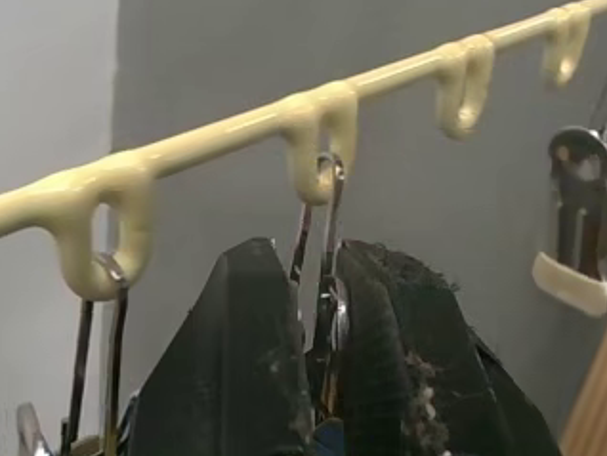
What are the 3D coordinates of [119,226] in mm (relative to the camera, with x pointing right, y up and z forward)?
(-26, 0, 103)

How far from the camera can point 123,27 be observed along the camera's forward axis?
3.086 feet

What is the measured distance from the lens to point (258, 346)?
7.5 cm

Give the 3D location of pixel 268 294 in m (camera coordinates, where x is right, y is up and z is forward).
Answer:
(-0.004, -0.007, 0.084)

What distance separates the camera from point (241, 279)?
0.09 m

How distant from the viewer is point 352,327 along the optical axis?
0.277 ft

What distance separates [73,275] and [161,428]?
0.04m

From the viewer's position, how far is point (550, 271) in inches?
7.52

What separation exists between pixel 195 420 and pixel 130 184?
1.62 inches

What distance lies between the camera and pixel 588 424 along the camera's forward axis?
0.61 meters

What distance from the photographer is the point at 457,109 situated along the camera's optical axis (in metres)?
0.15

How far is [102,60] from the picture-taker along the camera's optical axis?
894 mm

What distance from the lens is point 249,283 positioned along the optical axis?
0.09m

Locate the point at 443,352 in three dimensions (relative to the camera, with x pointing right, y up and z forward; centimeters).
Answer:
(1.4, -1.2, 7.6)
